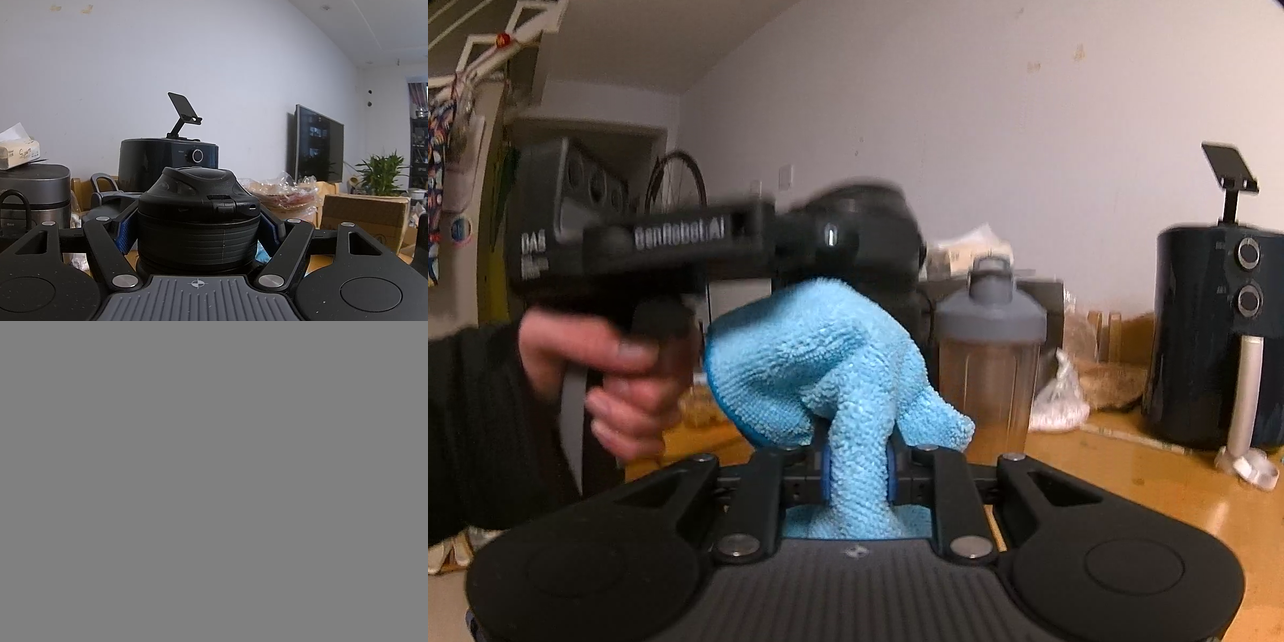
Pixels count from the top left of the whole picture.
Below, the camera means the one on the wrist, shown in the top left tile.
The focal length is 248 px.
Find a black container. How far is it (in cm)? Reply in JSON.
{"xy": [197, 213], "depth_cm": 10.1}
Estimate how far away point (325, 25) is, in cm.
200.2
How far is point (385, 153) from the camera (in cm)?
257.6
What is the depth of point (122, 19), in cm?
92.9
